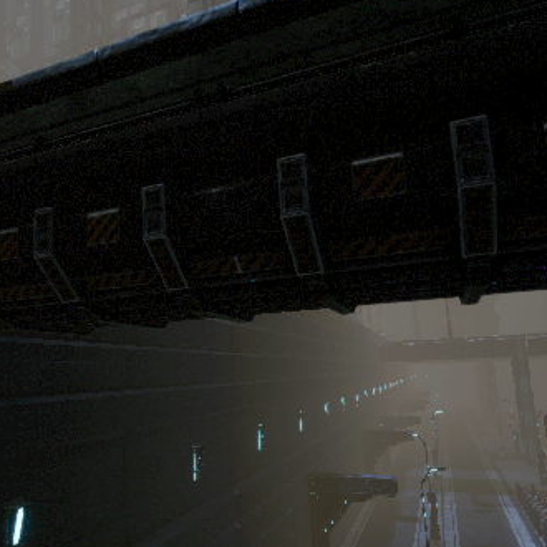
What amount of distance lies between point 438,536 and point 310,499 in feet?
37.0

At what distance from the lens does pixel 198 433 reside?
13689mm

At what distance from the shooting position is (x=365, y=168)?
461 cm

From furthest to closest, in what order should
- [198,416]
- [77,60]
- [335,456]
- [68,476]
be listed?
1. [335,456]
2. [198,416]
3. [68,476]
4. [77,60]

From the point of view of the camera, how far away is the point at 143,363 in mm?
10933

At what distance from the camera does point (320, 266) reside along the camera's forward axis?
4867 mm

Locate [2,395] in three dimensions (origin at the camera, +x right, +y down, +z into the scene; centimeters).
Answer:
(-402, 182, 721)

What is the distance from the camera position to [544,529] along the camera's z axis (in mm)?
29574

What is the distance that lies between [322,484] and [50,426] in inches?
695

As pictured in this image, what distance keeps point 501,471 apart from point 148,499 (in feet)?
157

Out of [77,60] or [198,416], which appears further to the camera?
[198,416]

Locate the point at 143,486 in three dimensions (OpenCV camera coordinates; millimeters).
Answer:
(-2784, 4525, 10741)

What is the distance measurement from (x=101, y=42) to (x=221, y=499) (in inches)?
2133

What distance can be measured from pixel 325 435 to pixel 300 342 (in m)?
7.21

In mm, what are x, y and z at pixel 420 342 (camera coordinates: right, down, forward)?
(14148, 7122, 57098)

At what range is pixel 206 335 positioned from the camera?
14.4m

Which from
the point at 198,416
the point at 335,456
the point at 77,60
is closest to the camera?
the point at 77,60

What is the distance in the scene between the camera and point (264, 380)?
19358mm

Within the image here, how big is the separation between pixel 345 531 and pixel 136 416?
2552cm

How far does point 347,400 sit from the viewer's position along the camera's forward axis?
3750 centimetres

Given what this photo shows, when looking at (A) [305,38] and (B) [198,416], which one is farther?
(B) [198,416]

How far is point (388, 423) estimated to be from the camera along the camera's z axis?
51.7m
